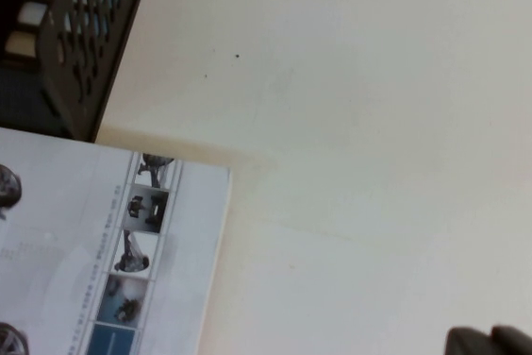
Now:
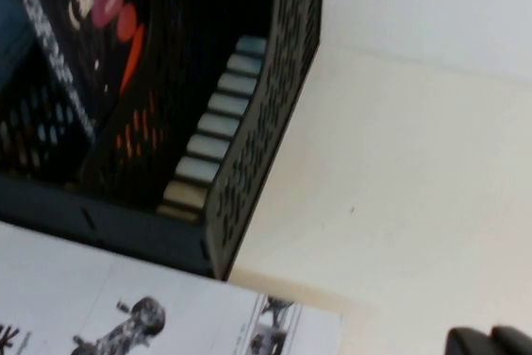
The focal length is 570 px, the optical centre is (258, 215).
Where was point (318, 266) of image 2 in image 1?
[199, 120]
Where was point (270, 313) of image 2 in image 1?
[147, 173]
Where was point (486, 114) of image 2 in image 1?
out of view
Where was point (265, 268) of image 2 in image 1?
[139, 126]
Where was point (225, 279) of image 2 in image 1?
[92, 140]
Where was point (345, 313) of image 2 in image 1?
[232, 168]
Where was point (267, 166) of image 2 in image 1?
[130, 7]
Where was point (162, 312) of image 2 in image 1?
[17, 179]
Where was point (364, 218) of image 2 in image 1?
[246, 63]
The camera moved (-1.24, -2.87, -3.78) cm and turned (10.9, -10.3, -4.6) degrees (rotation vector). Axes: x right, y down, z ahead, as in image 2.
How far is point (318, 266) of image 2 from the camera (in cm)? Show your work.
Same point in image 1: (199, 120)
Lens distortion: small
With the camera's turn undone = (199, 120) rotated by (-10.9, 10.3, 4.6) degrees = (305, 229)
Disparity in y = 229 − 266 = -37 px
Pixels from centre = 229 − 215 = 14 px
Depth = (focal length × move down − pixels from centre × move ahead) / disparity = (570 × (-2.87) − 14 × (-3.78)) / (-37) = (-1635.9 − (-52.92)) / (-37) = -1582.98 / (-37) = 42.8 cm
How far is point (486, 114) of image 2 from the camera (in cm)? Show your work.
Same point in image 1: out of view, so can't triangulate
Depth by eye ≈ 48.9 cm
